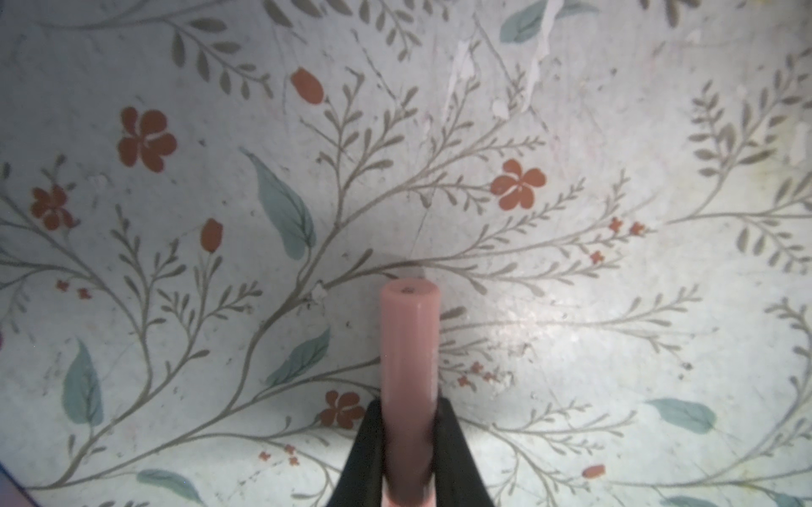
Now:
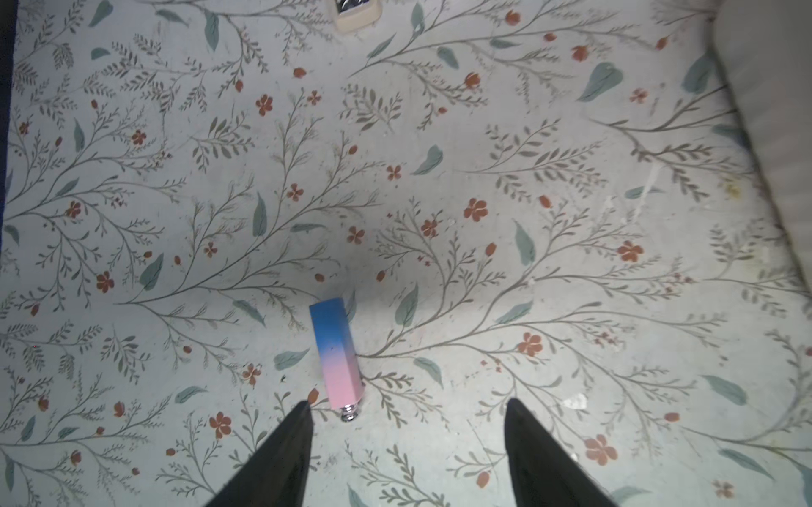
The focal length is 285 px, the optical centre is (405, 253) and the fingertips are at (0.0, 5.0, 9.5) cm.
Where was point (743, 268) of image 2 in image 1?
[748, 182]
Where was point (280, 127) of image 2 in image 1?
out of view
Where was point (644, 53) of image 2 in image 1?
out of view
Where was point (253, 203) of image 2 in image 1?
out of view
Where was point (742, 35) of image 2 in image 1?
out of view
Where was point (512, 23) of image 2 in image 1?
out of view
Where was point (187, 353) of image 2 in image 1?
out of view
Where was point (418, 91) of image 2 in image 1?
out of view
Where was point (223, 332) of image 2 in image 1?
out of view
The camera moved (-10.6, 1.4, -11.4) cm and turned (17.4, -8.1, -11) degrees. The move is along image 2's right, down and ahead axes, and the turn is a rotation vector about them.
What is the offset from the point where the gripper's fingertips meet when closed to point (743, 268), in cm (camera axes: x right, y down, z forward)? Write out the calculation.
In image 1: (748, 182)
Lens distortion: small
Corrected for the turn = (748, 182) rotated by (-17.4, 8.1, 11) degrees = (871, 350)
Shift in x = 871 - 743 = 128 px
Pixels from centre = 871 - 405 = 466 px
Depth = (focal length * move right - pixels from centre * move ahead) / shift = (285 * (-10.6) - 466 * (-11.4)) / 128 = (-3021 - (-5312.4)) / 128 = 2291.4 / 128 = 17.9 cm
Right of the camera = (x - centre x) * depth / focal length = (743 - 405) * 17.9 / 285 = 21.2 cm
Down from the camera = (y - centre y) * depth / focal length = (268 - 253) * 17.9 / 285 = 0.9 cm
Offset = (right, down, depth) - fingertips = (21.2, 0.9, 17.9) - (0.0, 5.0, 9.5) = (21.2, -4.1, 8.4) cm
If I closed now, would that point be between the fingertips? no
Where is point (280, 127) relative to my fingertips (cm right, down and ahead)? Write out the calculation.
In image 1: out of view, so can't triangulate
Depth by eye: about 23.8 cm
Right of the camera: about -10.5 cm
Down from the camera: about -9.9 cm
Offset = (right, down, depth) - fingertips = (-10.5, -9.9, 23.8) - (0.0, 5.0, 9.5) = (-10.5, -14.9, 14.3) cm
If I closed now, would that point be between the fingertips? no
